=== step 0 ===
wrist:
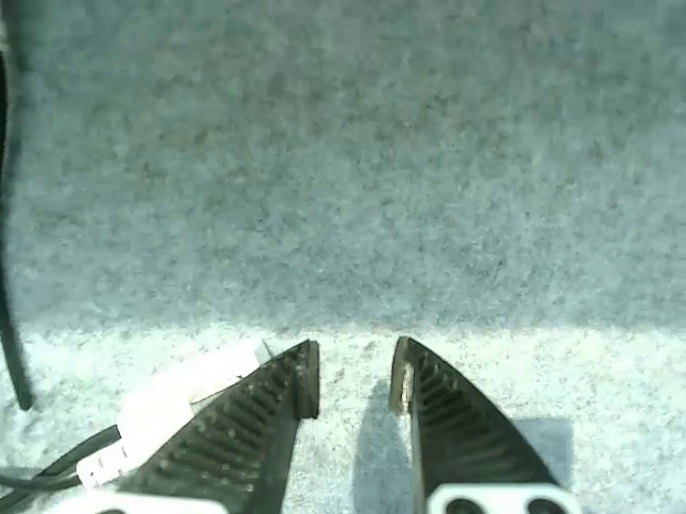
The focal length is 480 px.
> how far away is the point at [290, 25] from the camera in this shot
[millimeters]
165
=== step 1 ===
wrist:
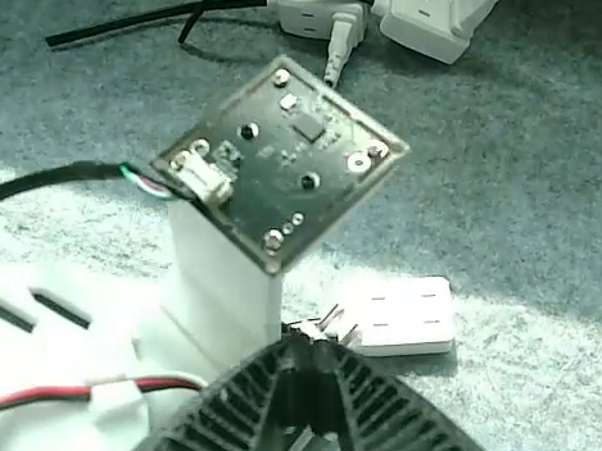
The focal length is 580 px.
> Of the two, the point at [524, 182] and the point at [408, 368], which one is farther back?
point at [524, 182]
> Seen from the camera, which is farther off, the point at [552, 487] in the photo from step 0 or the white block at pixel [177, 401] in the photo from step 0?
white block at pixel [177, 401] in the photo from step 0
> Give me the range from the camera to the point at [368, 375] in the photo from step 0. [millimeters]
180
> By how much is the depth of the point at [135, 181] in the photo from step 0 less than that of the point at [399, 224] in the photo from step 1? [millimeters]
112
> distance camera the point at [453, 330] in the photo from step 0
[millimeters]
179
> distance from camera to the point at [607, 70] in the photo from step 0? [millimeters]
168
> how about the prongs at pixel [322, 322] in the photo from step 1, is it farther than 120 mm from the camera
yep
